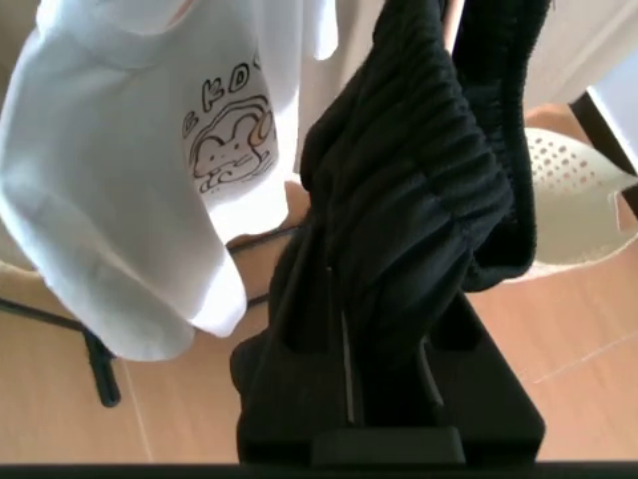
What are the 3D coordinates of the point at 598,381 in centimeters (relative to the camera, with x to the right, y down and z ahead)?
(81.6, 41.3, 122.7)

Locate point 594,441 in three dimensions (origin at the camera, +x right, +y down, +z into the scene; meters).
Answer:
(0.770, 0.563, 1.174)

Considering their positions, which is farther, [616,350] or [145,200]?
[616,350]

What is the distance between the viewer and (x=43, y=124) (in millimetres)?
241

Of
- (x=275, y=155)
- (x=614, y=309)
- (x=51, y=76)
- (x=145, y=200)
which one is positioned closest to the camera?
(x=51, y=76)

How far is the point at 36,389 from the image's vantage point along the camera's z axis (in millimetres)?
1108

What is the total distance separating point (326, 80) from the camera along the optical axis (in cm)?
84.5

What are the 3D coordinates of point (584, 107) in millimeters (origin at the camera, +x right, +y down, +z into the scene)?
(938, -469, 1493)

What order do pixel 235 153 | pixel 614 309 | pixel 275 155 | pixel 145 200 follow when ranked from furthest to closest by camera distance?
pixel 614 309
pixel 275 155
pixel 235 153
pixel 145 200

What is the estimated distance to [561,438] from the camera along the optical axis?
1.171 meters

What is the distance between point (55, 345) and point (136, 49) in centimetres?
111.1

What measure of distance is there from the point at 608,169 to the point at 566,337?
1.648 feet

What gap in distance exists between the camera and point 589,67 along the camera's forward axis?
1.309 meters

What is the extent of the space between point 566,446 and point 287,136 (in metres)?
1.125

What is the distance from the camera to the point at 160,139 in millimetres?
357

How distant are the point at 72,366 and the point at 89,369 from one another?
0.045 meters

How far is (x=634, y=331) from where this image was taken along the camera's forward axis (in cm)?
128.0

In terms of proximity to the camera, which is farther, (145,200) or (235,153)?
(235,153)

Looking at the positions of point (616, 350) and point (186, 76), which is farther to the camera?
point (616, 350)

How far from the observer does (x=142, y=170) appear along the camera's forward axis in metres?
0.347

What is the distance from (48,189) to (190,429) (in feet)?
3.286

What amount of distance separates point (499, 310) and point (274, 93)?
99.6cm

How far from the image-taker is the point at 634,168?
1370 mm
